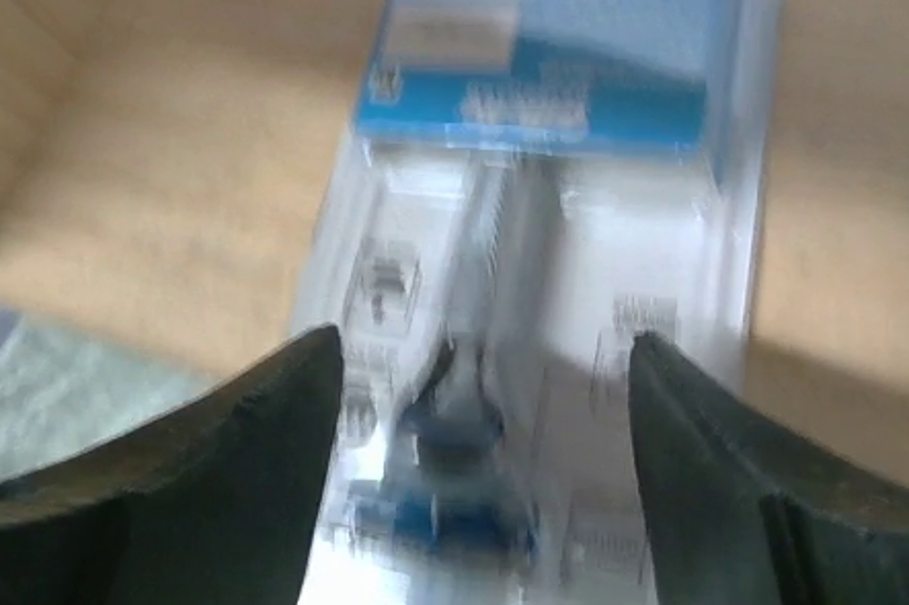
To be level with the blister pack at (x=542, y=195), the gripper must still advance two inches.
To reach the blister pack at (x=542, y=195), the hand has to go right.
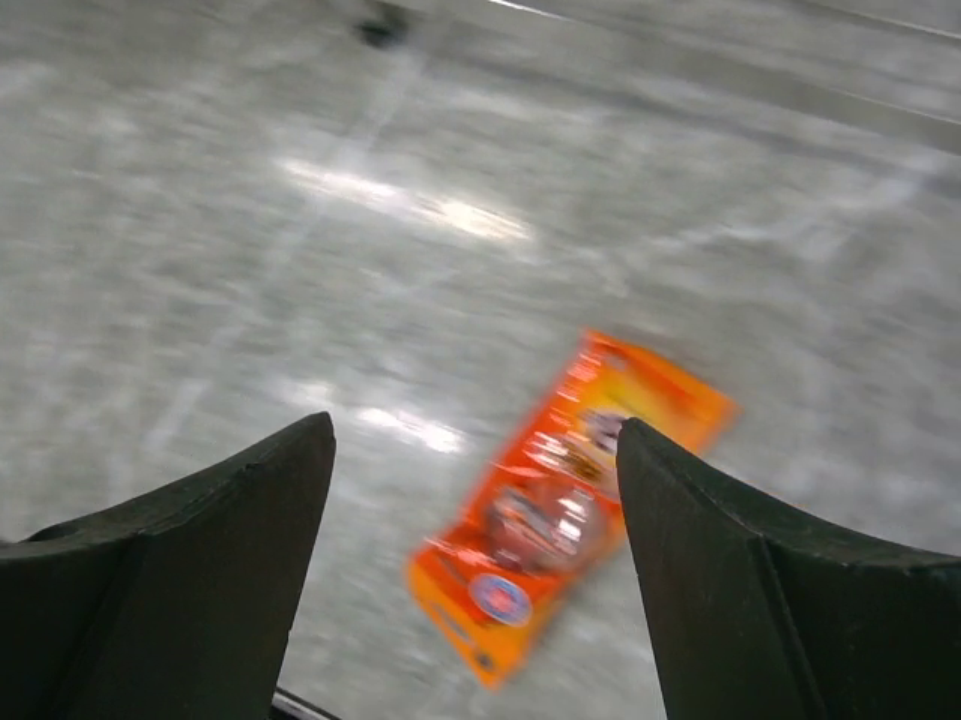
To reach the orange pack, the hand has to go right.
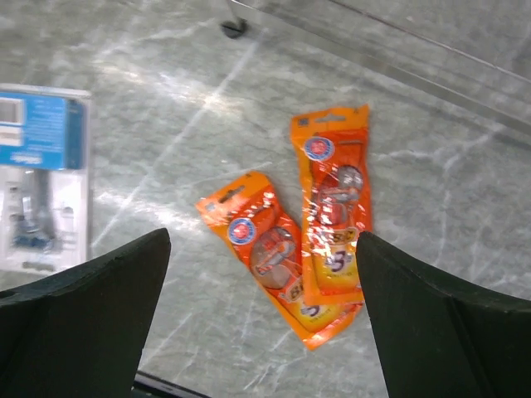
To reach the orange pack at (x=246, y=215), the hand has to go left.
